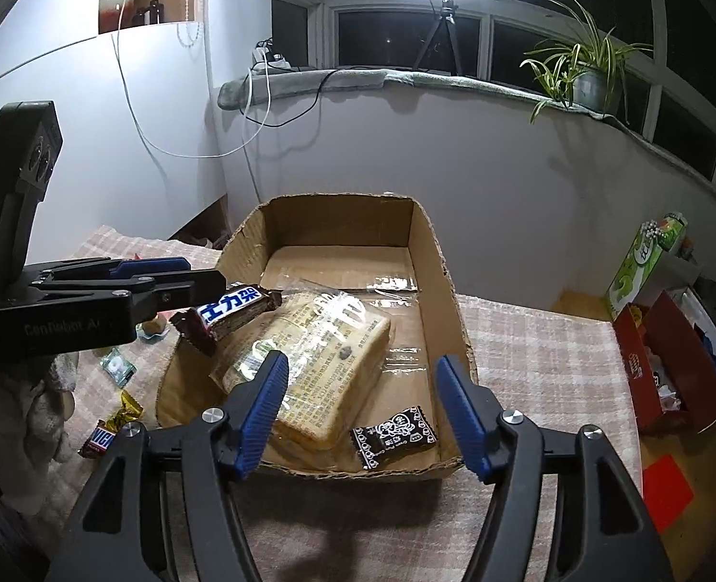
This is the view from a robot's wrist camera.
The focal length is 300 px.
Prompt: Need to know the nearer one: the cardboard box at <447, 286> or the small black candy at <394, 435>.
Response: The small black candy.

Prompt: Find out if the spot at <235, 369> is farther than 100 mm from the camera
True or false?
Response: True.

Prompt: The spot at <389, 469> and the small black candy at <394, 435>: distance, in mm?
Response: 22 mm.

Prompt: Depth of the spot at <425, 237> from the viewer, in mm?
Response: 255 mm.

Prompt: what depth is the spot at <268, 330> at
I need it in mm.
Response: 191 mm.

